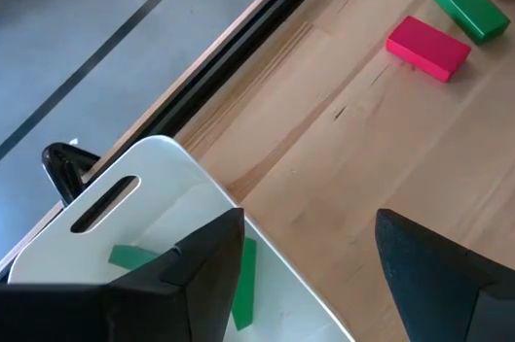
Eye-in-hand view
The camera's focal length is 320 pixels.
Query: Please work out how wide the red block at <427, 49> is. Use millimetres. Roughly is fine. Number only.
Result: 33
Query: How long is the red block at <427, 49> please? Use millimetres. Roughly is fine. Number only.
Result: 60
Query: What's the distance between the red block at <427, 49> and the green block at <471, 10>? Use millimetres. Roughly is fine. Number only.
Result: 51
